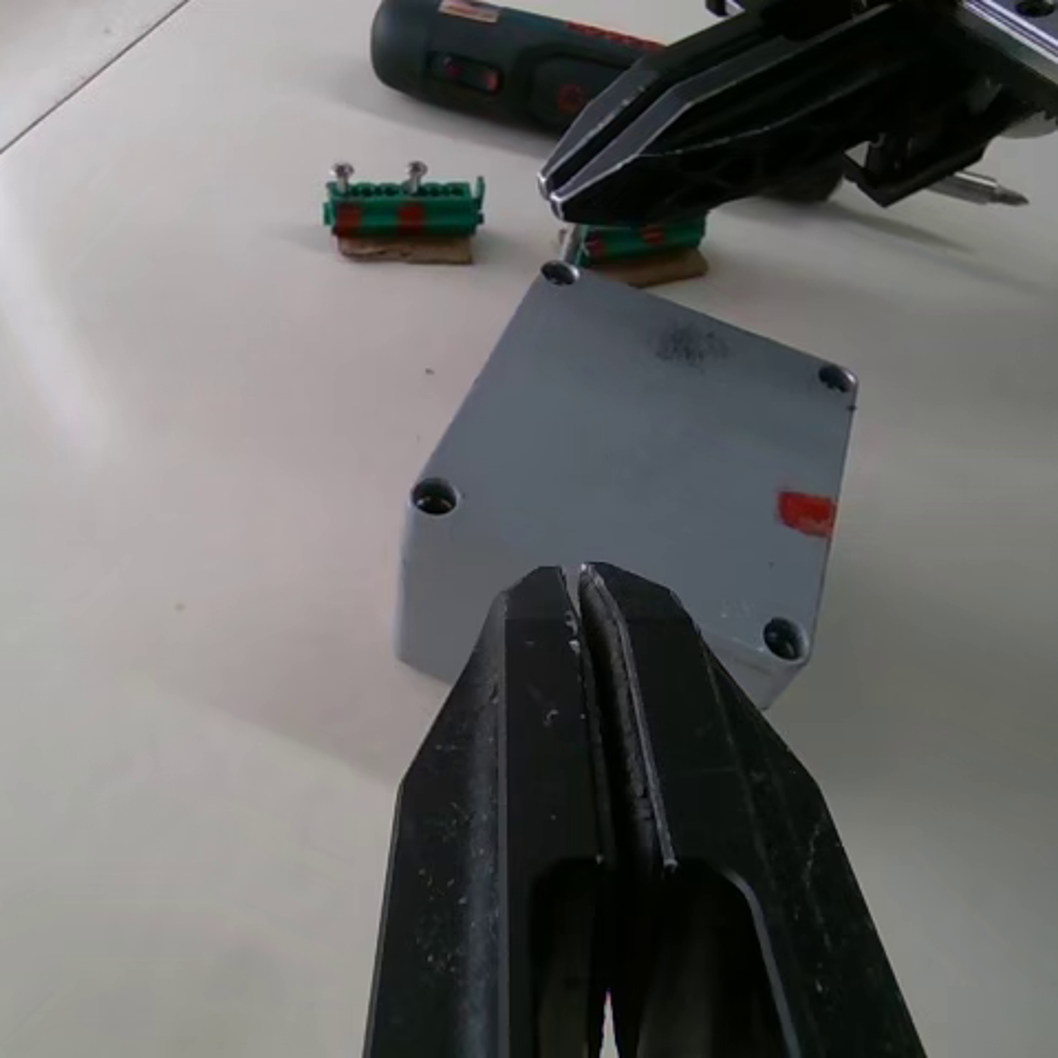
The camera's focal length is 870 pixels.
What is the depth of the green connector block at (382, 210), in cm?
26.0
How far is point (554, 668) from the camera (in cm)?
7.2
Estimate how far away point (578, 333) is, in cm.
17.6
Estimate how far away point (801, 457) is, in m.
0.168
